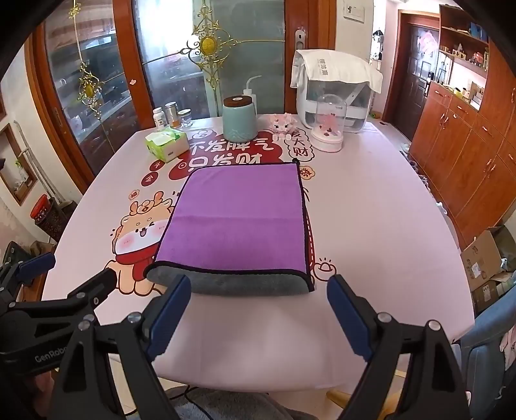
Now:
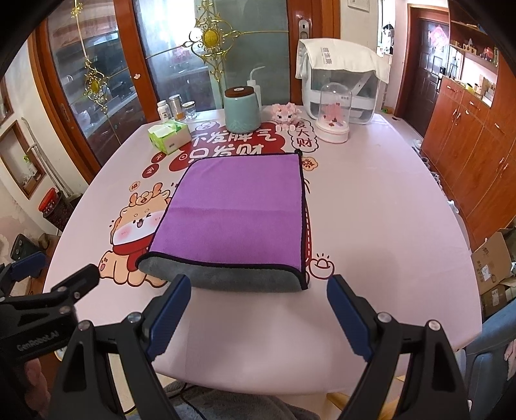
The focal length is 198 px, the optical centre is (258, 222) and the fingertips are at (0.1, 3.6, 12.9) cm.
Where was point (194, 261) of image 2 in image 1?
[203, 269]
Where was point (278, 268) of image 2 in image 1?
[286, 272]
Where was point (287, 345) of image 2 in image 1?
[293, 344]
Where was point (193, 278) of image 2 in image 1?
[203, 285]
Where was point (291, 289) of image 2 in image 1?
[299, 291]
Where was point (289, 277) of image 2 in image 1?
[296, 281]
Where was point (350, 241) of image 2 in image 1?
[349, 245]
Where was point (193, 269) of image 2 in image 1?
[203, 277]
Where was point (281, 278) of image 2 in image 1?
[288, 282]
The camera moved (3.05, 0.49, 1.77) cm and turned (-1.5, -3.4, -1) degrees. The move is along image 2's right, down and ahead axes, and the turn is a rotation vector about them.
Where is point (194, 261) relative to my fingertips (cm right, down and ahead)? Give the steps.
Match in image 1: (203, 269)
Lens distortion: small
With the camera's turn undone = (203, 269) rotated by (1.5, 3.4, 1) degrees = (215, 262)
Parallax in x = 215 - 194 = 21 px
Pixels from centre = 215 - 258 = -43 px
Depth = (focal length · move right - pixels from centre · move ahead) / parallax = (198 · 3.05 - (-43) · 1.77) / 21 = (603.9 - (-76.11)) / 21 = 680.01 / 21 = 32.4 cm
Right of the camera ≈ -11.0 cm
Down from the camera ≈ 6.8 cm
From the fingertips = (right, down, depth) - fingertips = (-11.0, 6.8, 32.4) - (0.1, 3.6, 12.9) = (-11.1, 3.2, 19.5) cm
Would the fingertips close on that exact spot? no
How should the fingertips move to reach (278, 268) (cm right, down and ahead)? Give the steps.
Match in image 1: (286, 272)
Lens distortion: small
With the camera's turn undone = (286, 272) rotated by (1.5, 3.4, 1) degrees = (297, 268)
Parallax in x = 297 - 278 = 19 px
Pixels from centre = 297 - 258 = 39 px
Depth = (focal length · move right - pixels from centre · move ahead) / parallax = (198 · 3.05 - 39 · 1.77) / 19 = (603.9 - 69.03) / 19 = 534.87 / 19 = 28.2 cm
Right of the camera ≈ 2.9 cm
Down from the camera ≈ 6.7 cm
From the fingertips = (right, down, depth) - fingertips = (2.9, 6.7, 28.2) - (0.1, 3.6, 12.9) = (2.8, 3.1, 15.3) cm
Would the fingertips close on that exact spot? no
